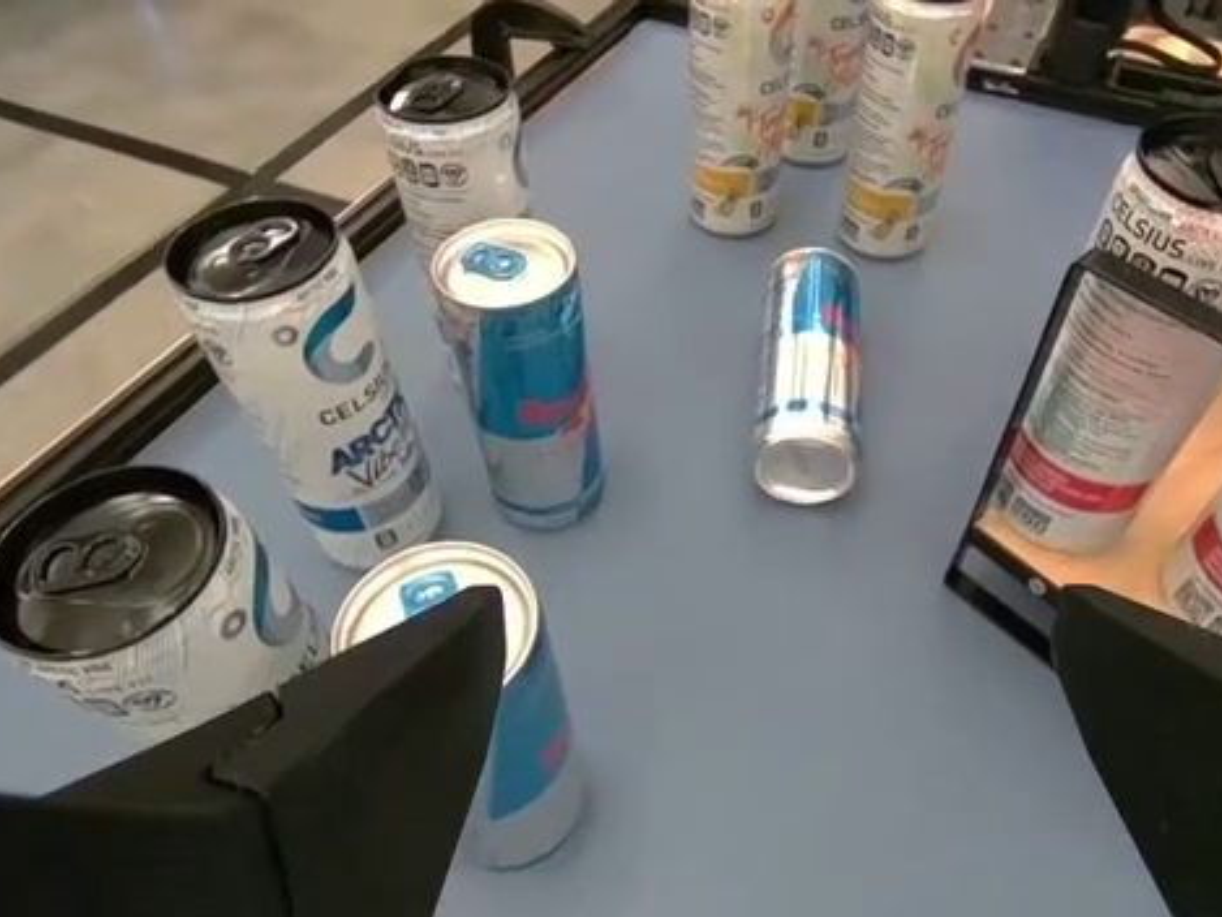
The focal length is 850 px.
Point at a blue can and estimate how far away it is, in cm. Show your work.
Pixel: (506, 264)
Opposite edges: (462, 381), (584, 366)
Apparent size = √((584 - 462)² + (381 - 366)²) = 123 px
Actual size ≈ 4.6 cm
Distance = focal length × actual size / apparent size = 850 × 4.6 / 123 = 31.8 cm
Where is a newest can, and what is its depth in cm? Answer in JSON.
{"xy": [142, 608], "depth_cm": 18.5}
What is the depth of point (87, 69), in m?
2.37
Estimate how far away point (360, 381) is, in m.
0.30
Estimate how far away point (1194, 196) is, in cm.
22.4
